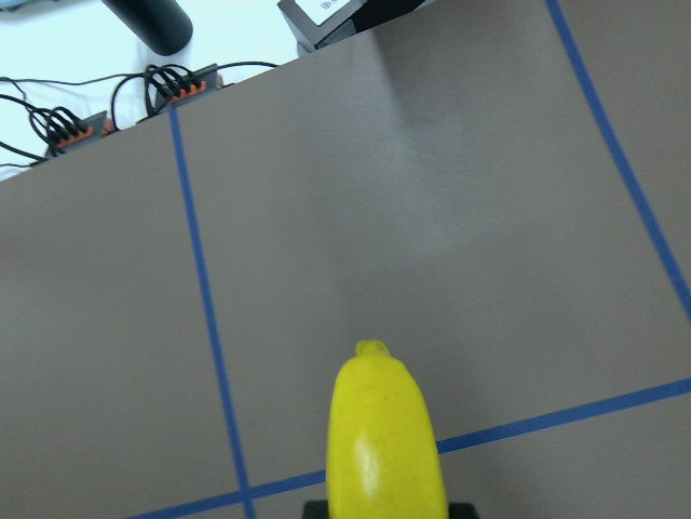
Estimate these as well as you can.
<question>which is deeper the spot at pixel (216, 372) or the spot at pixel (642, 170)</question>
<answer>The spot at pixel (216, 372).</answer>
<question>Which is more close to camera, the spot at pixel (173, 44) or the spot at pixel (29, 460)?</question>
<answer>Looks like the spot at pixel (29, 460).</answer>
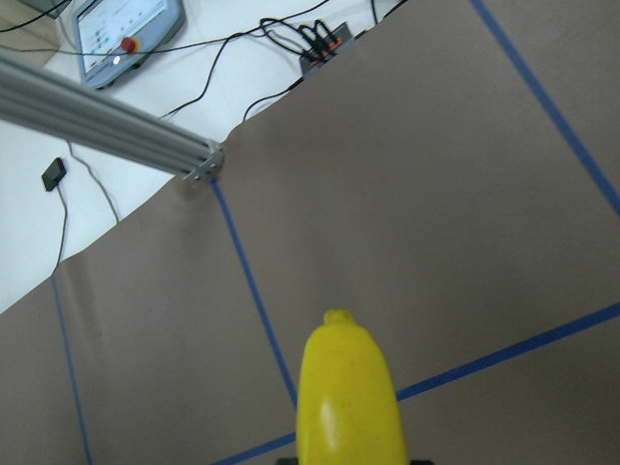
<question>which is deeper the spot at pixel (456, 346) or the spot at pixel (221, 287)</question>
<answer>The spot at pixel (221, 287).</answer>
<question>Which is more close to camera, the spot at pixel (424, 66) or the spot at pixel (142, 61)?</question>
<answer>Looks like the spot at pixel (424, 66).</answer>
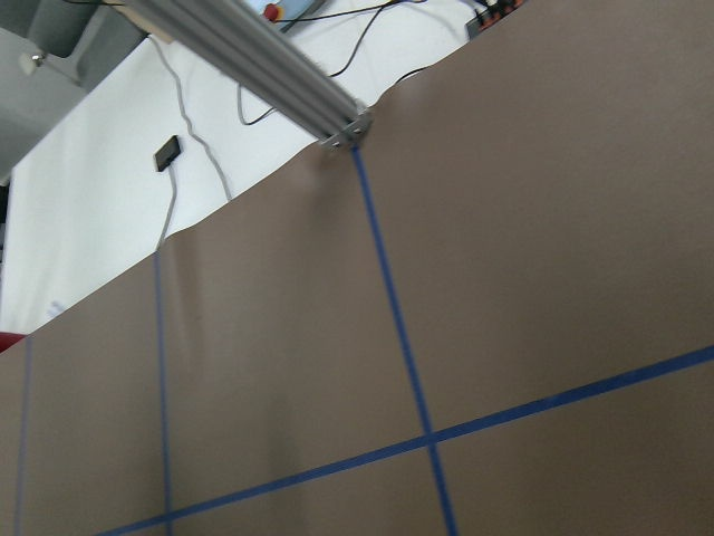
<question>which is deeper the spot at pixel (519, 256) or the spot at pixel (63, 160)</question>
<answer>The spot at pixel (63, 160).</answer>
<question>Which is more close to camera, the spot at pixel (329, 392) or the spot at pixel (32, 248)?</question>
<answer>Looks like the spot at pixel (329, 392).</answer>
